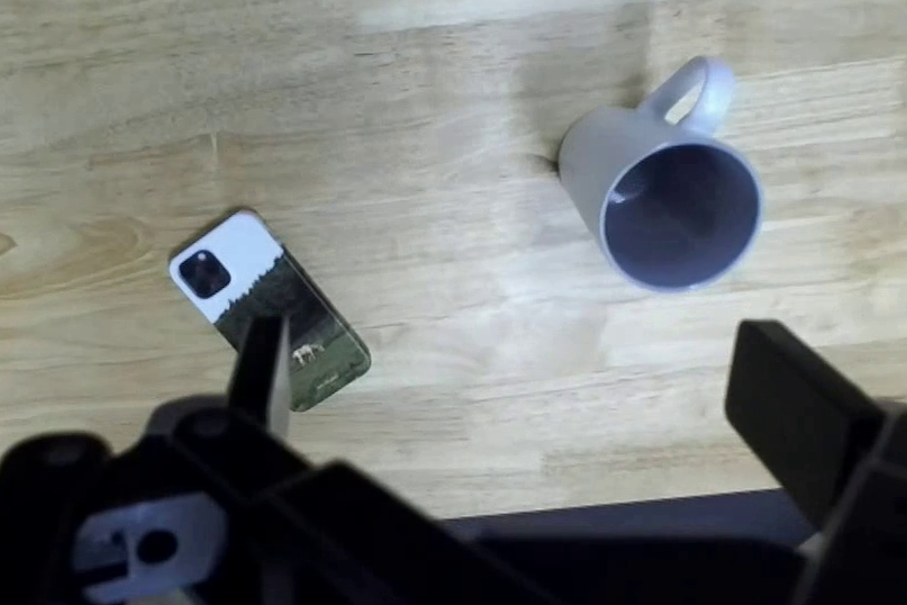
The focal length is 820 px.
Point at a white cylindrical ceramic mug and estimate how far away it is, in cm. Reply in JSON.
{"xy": [665, 193], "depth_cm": 52.7}
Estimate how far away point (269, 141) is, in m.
0.540
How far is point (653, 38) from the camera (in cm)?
51.7
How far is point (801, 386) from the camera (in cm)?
13.5
